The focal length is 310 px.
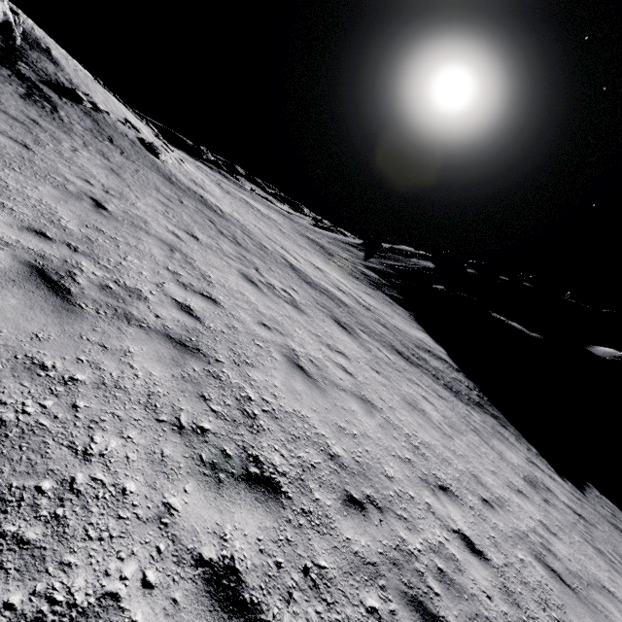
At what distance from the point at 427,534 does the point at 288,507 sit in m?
2.36

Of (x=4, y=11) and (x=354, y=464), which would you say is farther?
(x=4, y=11)

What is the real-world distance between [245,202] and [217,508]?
101 feet

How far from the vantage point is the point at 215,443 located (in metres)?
3.37

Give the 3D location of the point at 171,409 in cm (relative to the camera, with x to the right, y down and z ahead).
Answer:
(-152, 108, 339)

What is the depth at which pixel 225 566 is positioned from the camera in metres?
2.43

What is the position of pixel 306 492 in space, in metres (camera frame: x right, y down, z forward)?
(-0.05, 2.09, 3.59)

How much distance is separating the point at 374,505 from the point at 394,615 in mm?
1211

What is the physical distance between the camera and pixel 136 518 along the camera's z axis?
2.33 metres

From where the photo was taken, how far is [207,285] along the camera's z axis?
7039 millimetres

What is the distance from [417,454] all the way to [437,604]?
119 inches

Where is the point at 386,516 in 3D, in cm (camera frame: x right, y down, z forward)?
(99, 270, 409)

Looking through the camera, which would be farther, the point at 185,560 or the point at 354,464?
the point at 354,464

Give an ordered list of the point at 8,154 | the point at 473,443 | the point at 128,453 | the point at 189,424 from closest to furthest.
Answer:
the point at 128,453 < the point at 189,424 < the point at 8,154 < the point at 473,443

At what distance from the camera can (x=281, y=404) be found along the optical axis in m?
4.78

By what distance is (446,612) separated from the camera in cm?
336

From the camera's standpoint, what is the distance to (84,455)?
2.47 m

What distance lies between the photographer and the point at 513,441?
1292 cm

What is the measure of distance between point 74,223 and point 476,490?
951 centimetres

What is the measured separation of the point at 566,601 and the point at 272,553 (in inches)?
222

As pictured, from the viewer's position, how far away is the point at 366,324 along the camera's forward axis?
619 inches

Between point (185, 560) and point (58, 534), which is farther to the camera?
point (185, 560)

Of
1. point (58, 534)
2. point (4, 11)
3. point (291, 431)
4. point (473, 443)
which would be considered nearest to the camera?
point (58, 534)
